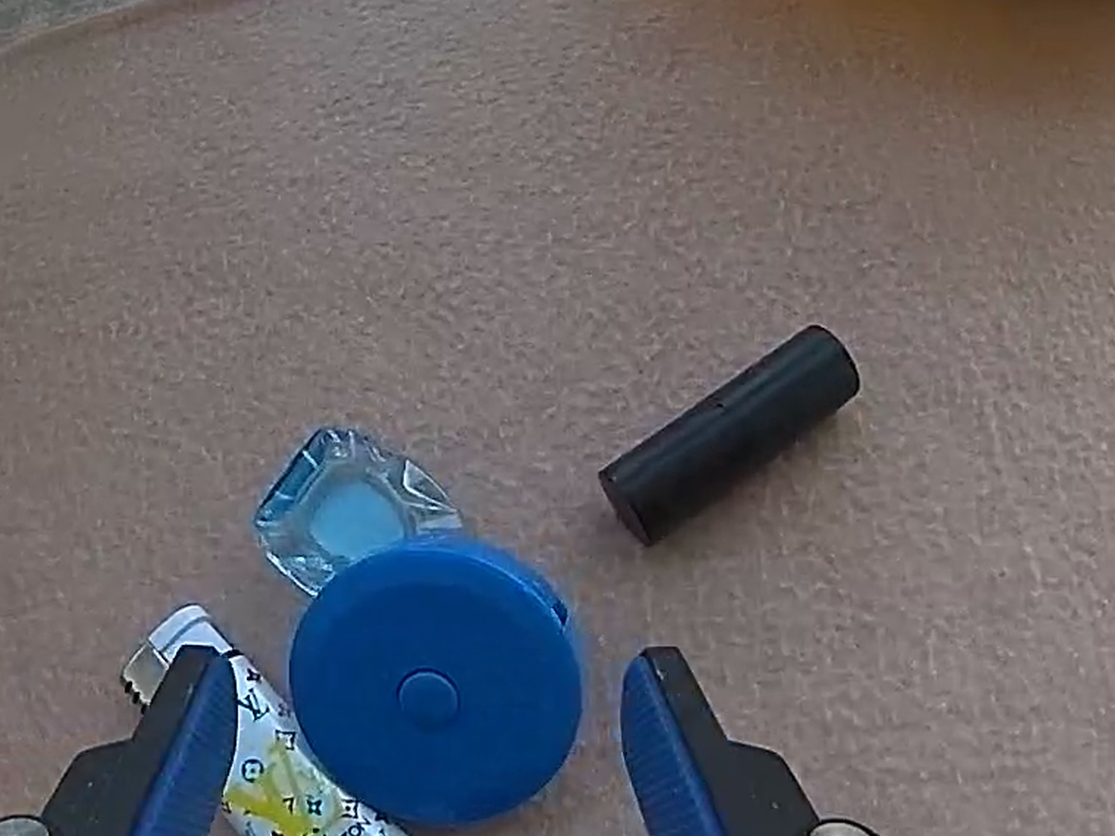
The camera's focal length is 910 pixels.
Operator: Cropping slivers off the image's upper edge, which object is lost sooner, the black cylinder at <732, 428> or the round blue tape measure?
[A] the round blue tape measure
[B] the black cylinder
Robot: B
Operator: In a selfie-style mirrored version of this photo, is the black cylinder at <732, 428> on the left side?
[A] yes
[B] no
Robot: A
Operator: Looking from the camera, where would a wedge on the black cylinder at <732, 428> stop it from drifting sideways into the round blue tape measure, left or right?
[A] right
[B] left
Robot: B
